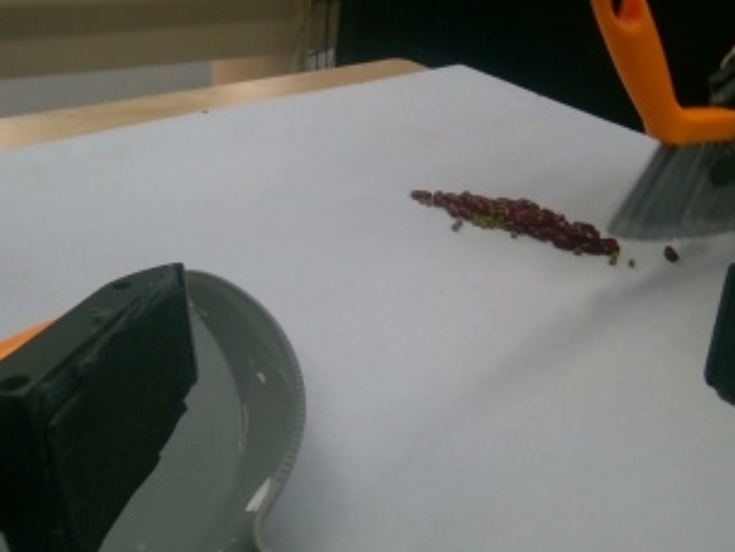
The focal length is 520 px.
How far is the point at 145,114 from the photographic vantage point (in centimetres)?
47.5

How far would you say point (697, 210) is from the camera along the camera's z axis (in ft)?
1.010

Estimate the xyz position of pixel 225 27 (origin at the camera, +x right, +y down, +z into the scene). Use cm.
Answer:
(-43.3, -76.0, 161.2)

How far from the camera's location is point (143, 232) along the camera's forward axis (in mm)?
308

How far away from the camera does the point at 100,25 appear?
138.6 cm

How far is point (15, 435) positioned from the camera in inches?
2.22

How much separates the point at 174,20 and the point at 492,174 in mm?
1403

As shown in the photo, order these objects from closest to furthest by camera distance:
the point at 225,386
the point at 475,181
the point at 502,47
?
the point at 225,386 < the point at 475,181 < the point at 502,47

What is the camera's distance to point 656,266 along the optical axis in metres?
0.352

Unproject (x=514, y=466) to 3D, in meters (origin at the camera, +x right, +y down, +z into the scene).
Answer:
(0.060, 0.078, 0.212)

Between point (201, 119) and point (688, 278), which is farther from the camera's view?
point (201, 119)

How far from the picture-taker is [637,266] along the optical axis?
34.9 centimetres

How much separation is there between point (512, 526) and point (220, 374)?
0.132 metres

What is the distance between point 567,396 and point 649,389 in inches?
1.87

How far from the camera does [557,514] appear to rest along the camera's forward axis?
7.73 inches

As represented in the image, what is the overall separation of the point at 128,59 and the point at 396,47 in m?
0.743

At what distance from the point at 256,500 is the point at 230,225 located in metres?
0.194

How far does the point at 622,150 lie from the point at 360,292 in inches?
15.25

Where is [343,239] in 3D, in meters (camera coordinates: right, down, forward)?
(-0.015, -0.023, 0.329)

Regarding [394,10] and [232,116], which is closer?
[232,116]

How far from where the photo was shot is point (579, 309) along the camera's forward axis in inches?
11.86

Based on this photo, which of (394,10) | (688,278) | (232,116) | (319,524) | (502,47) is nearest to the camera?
(319,524)

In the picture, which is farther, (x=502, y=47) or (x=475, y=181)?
(x=502, y=47)
